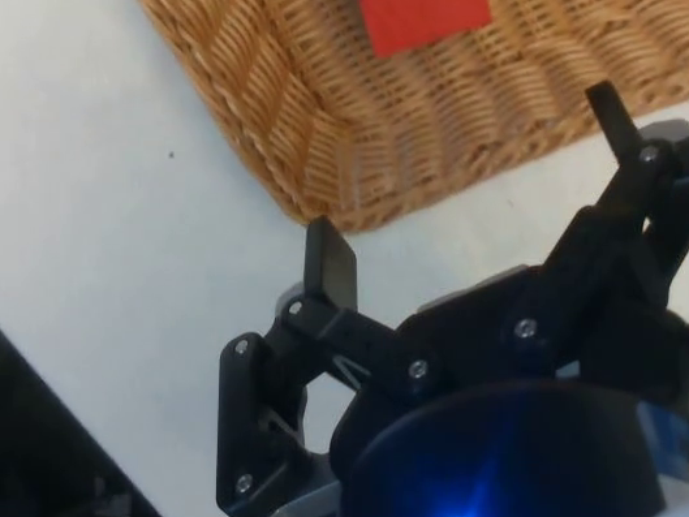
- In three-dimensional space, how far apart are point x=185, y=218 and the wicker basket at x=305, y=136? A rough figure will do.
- 4 inches
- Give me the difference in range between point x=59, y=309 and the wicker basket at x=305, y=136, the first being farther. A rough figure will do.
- 4 inches
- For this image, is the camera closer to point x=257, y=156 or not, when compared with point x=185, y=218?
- Yes
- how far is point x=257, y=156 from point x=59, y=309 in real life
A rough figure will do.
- 8 inches
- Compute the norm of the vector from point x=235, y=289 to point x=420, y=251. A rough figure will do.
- 5 inches
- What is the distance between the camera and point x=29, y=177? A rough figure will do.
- 18 inches
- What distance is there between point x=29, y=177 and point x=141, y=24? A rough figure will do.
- 5 inches
